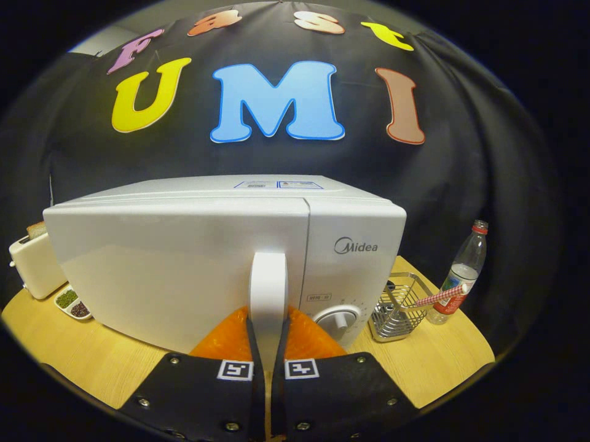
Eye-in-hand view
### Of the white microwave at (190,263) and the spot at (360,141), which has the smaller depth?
white microwave at (190,263)

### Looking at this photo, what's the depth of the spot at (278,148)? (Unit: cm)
47.7

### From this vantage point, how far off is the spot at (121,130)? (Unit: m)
0.398

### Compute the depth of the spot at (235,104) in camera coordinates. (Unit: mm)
436

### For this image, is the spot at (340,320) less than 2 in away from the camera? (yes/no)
No

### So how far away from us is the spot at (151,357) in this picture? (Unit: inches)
6.4

